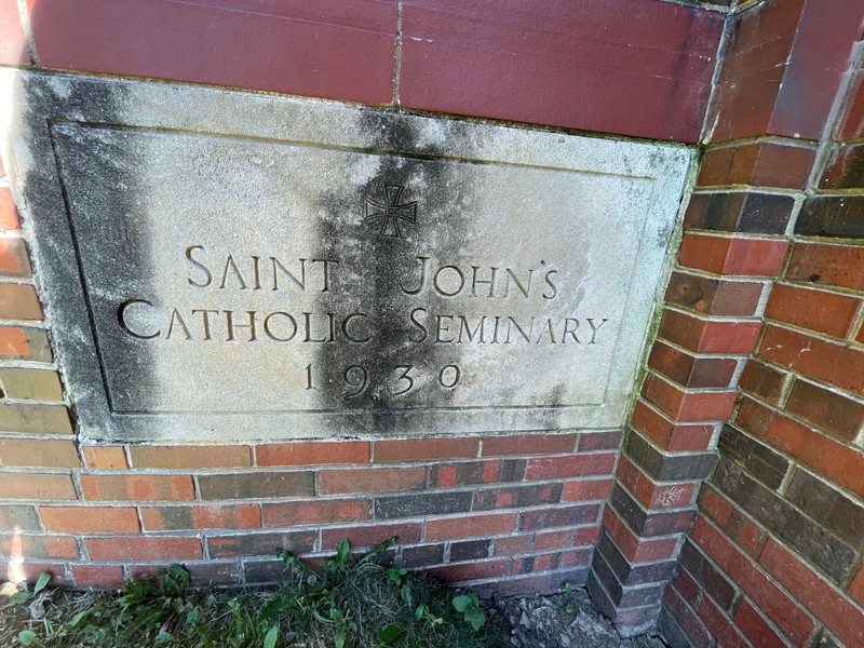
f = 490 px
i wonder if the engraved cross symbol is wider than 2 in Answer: Yes.
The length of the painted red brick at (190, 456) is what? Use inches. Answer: 8.1 in.
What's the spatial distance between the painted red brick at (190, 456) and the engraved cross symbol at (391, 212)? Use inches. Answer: 21.5 in.
